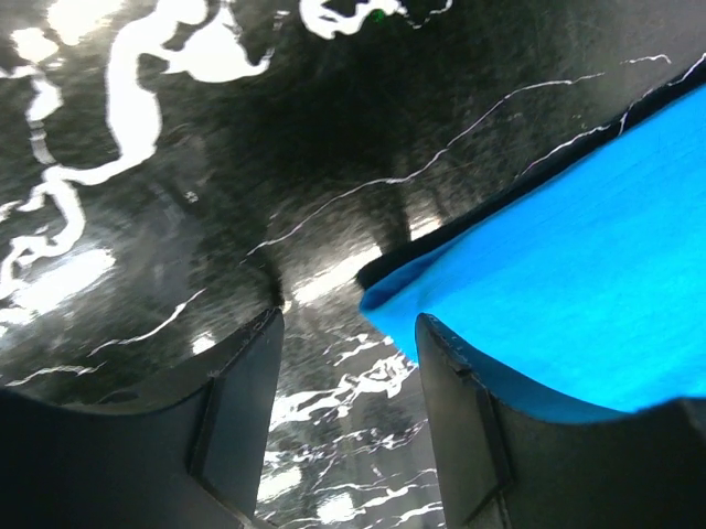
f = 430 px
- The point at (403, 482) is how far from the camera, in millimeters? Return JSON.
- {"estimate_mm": 246}
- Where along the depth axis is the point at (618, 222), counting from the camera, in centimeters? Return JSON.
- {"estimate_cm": 14.5}
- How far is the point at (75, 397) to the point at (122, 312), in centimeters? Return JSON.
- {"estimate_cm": 5.4}
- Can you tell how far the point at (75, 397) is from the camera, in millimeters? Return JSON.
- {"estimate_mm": 171}
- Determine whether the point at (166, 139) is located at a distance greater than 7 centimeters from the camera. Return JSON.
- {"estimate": true}
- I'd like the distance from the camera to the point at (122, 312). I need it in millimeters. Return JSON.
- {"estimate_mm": 147}
